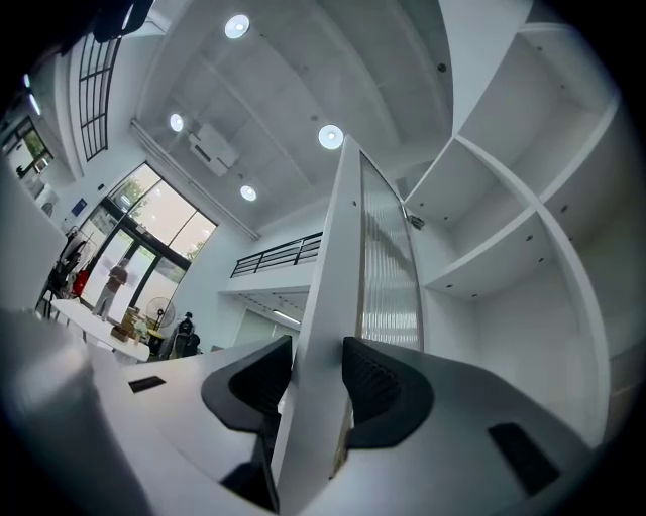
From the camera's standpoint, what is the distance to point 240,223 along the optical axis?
4912mm

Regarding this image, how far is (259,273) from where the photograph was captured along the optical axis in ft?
11.519

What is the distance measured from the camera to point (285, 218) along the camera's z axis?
4.824m

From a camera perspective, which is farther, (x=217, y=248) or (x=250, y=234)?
(x=250, y=234)

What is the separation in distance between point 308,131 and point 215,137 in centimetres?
249.7

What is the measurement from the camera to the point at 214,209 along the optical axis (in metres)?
4.440

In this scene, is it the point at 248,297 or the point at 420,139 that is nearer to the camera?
the point at 420,139

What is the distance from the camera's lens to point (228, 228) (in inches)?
191.16

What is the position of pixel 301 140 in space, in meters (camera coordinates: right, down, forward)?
(-0.454, -3.174, 3.252)

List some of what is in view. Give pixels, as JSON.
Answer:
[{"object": "ribbed glass panel", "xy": [390, 262]}]

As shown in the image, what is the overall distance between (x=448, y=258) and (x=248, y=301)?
5532mm

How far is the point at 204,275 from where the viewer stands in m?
4.025

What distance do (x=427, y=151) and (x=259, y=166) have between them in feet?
14.550

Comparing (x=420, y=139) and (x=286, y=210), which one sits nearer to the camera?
(x=420, y=139)

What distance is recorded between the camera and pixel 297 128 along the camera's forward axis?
299.9 cm

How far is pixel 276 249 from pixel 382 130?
13.461ft

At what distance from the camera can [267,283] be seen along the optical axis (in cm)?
311.2

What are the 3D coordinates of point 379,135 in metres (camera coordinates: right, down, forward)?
(1.484, -3.204, 2.968)
